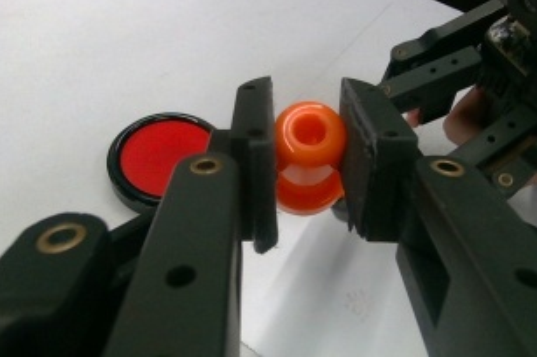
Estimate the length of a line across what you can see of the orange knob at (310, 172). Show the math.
True span: about 3.1 cm
Opposite edges: (310, 102), (310, 212)
Apparent span = 212 - 102 = 110 px
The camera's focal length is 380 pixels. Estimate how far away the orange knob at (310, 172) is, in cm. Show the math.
Distance = focal length * true span / apparent span = 380 * 3.1 / 110 = 10.7 cm
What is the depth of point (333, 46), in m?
0.345
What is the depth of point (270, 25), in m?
0.347
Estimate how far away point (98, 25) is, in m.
0.297
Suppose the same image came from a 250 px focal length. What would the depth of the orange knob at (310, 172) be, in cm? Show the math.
Distance = focal length * true span / apparent span = 250 * 3.1 / 110 = 7.0 cm
